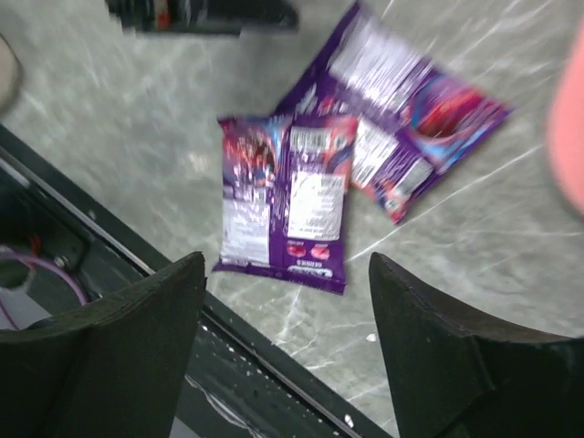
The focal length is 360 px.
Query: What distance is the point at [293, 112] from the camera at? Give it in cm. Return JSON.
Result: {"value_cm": 33.2}
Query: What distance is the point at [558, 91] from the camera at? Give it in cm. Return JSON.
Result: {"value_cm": 28.1}
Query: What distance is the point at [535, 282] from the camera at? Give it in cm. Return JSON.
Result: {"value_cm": 32.0}
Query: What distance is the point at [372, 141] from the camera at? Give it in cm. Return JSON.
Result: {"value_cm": 31.7}
